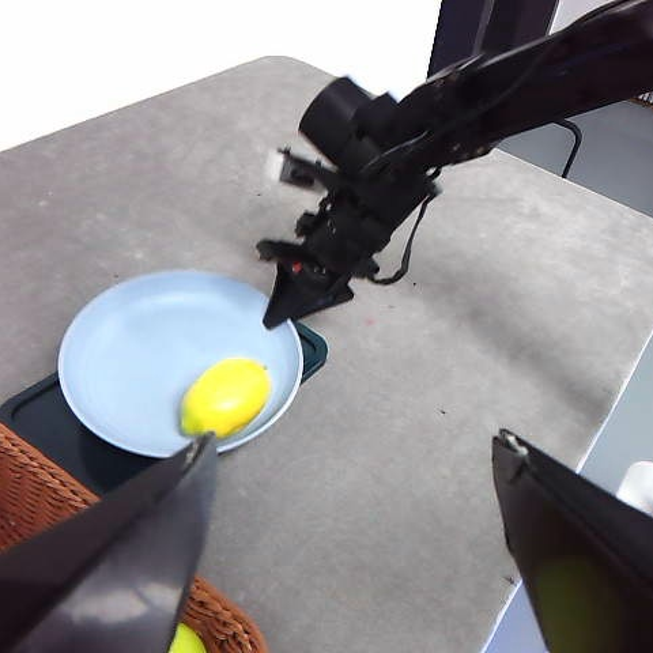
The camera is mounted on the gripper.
Operator: Does the lemon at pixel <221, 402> measure less than 50 mm in width? Answer yes or no.
Robot: No.
Operator: The plate at pixel <143, 340> needs to end up where the lemon at pixel <221, 402> is; how far left/right, up/down and forward/back should it go by the camera's axes? A rough figure will do.
Robot: Right by 95 mm; down by 48 mm; back by 92 mm.
